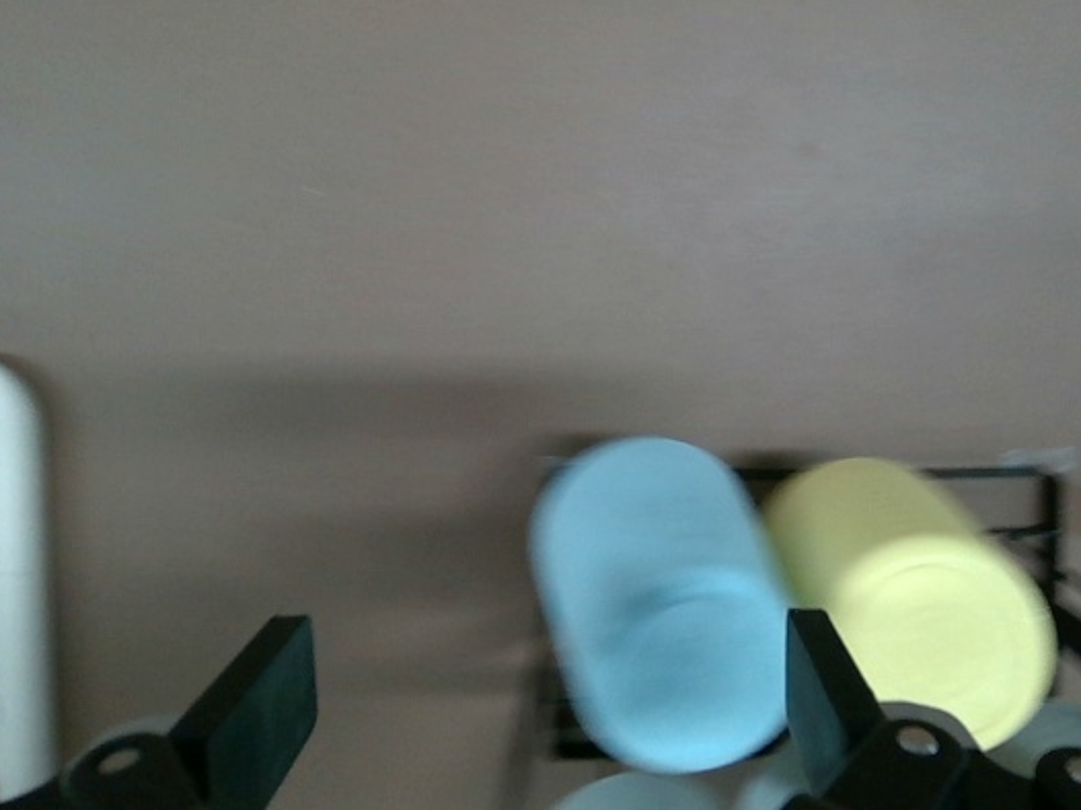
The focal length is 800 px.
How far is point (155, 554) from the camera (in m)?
0.359
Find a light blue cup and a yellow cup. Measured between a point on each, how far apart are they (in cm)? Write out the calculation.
Light blue cup: pixel (664, 599), depth ≈ 21.1 cm
Yellow cup: pixel (942, 619), depth ≈ 20.3 cm
Gap across the image ≈ 7.1 cm
Depth gap = 21.1 - 20.3 = 0.8 cm
Straight-line distance = √(gap across the image² + depth gap²) = √(7.1² + 0.8²) = 7.1 cm
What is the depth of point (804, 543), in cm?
23.9
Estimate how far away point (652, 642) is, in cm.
20.9
